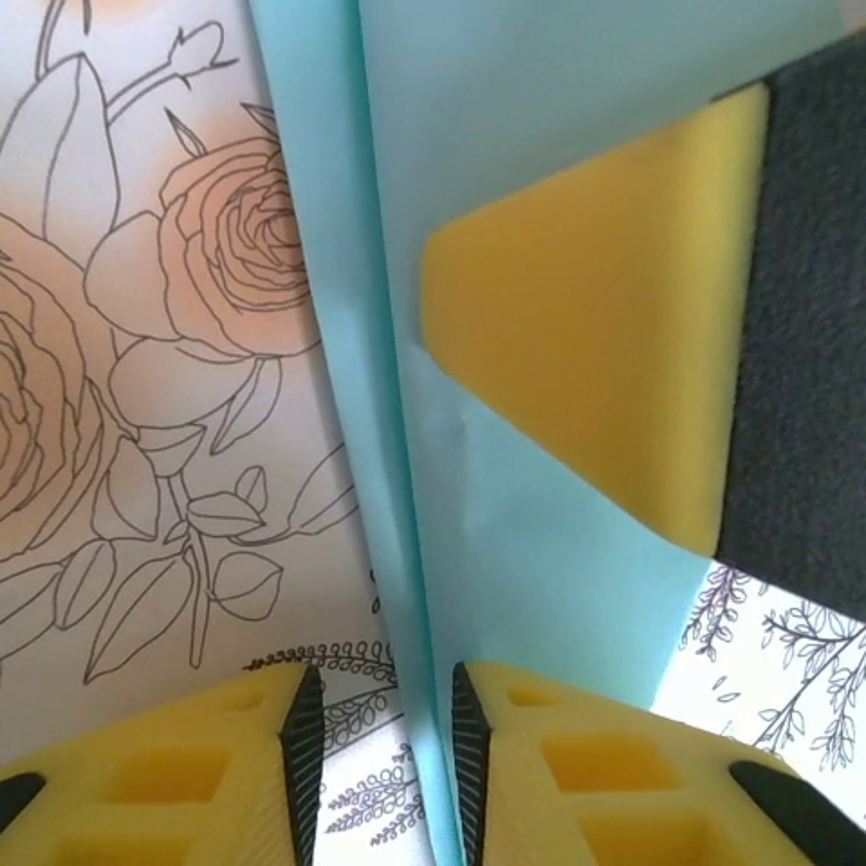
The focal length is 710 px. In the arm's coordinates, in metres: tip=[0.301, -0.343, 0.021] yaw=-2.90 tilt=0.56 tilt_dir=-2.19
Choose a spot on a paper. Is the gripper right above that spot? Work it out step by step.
Paper: at (513, 109)
Spot straight below the gripper: (371, 675)
Offset right in the picture ≈ 0.020 m
Offset up in the picture ≈ 0.078 m
Picture right, in the arm's axes = (cos(yaw), sin(yaw)) = (cos(-2.90), sin(-2.90)) = (-0.971, -0.239)
Picture up, in the arm's axes = (-sin(yaw), cos(yaw)) = (0.239, -0.971)
Move = offset right × picture right + offset up × picture up = 0.020 × (-0.971, -0.239) + 0.078 × (0.239, -0.971) = (-0.001, -0.081) m
New position = tip + move = (0.301, -0.343) + (-0.001, -0.081) = (0.300, -0.424) m
Length of the move = √((-0.001)² + (-0.081)²) = 0.081 m
Lined up (within 0.02 m)? 0.081 ≥ 0.02, so no
